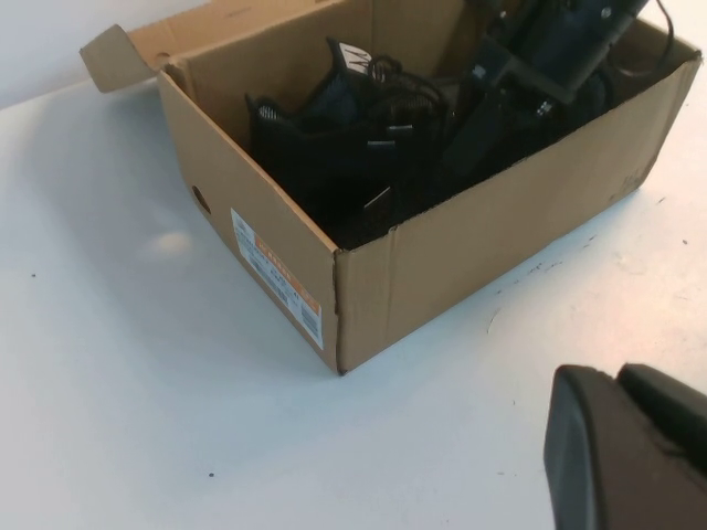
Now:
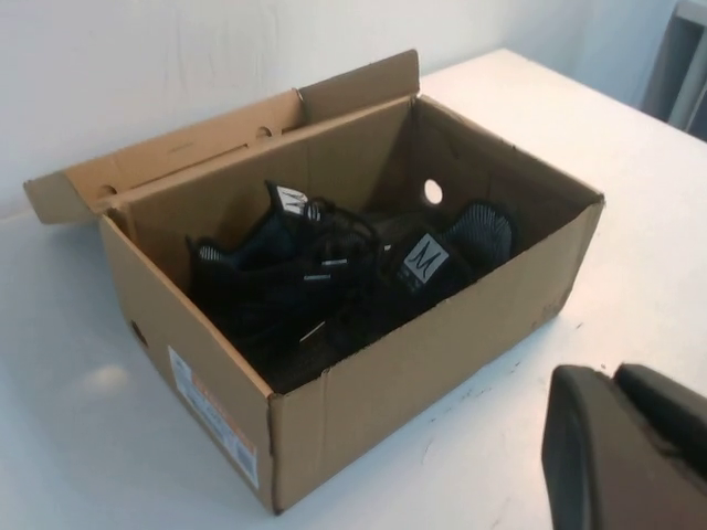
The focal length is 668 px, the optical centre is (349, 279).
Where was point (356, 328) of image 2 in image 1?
[422, 195]
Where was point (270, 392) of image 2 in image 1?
[335, 248]
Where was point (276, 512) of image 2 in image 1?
[340, 373]
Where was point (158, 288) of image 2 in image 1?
[219, 145]
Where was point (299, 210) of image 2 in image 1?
[363, 69]
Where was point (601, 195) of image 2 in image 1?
[698, 52]
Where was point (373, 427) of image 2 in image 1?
[438, 295]
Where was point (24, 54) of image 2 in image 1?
out of view
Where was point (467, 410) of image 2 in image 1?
[536, 283]
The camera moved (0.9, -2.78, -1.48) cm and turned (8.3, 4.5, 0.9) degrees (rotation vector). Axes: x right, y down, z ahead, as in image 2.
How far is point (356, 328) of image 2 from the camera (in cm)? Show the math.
Match in image 1: (422, 195)
Lens distortion: small
Corrected for the turn = (422, 195) rotated by (-8.3, -4.5, -0.9) degrees = (368, 292)
Disparity in y = 292 - 328 = -36 px
Pixels from centre = 292 - 279 = 13 px
Depth = (focal length * move down - pixels from centre * move ahead) / disparity = (668 * (-2.78) - 13 * (-1.48)) / (-36) = (-1857.04 - (-19.24)) / (-36) = -1837.8 / (-36) = 51.0 cm
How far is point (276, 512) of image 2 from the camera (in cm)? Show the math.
Match in image 1: (340, 373)
Lens distortion: small
Corrected for the turn = (340, 373) rotated by (-8.3, -4.5, -0.9) degrees = (288, 476)
Disparity in y = 476 - 512 = -36 px
Pixels from centre = 476 - 279 = 197 px
Depth = (focal length * move down - pixels from centre * move ahead) / disparity = (668 * (-2.78) - 197 * (-1.48)) / (-36) = (-1857.04 - (-291.56)) / (-36) = -1565.48 / (-36) = 43.5 cm
